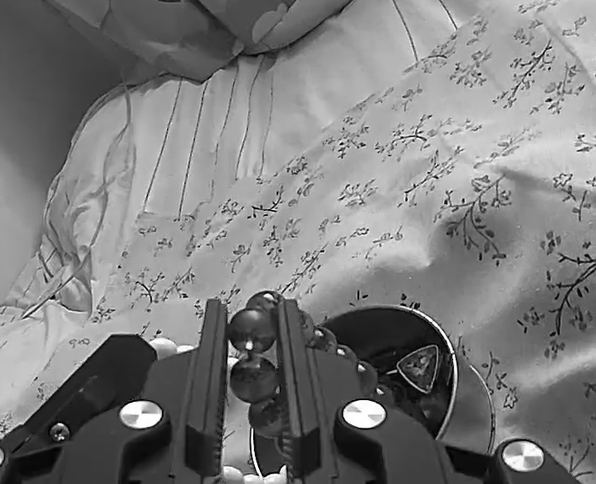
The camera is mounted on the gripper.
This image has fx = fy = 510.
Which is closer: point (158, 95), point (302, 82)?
Point (302, 82) is nearer the lens.
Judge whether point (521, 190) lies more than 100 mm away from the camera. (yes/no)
yes
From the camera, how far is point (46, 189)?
Depth: 971 mm.
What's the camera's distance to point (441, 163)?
I'd estimate 317 mm.
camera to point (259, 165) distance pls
It's about 637 mm away.
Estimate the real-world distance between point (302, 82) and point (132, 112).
Somewhere around 331 mm.
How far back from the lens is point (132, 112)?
Estimated at 846 mm.
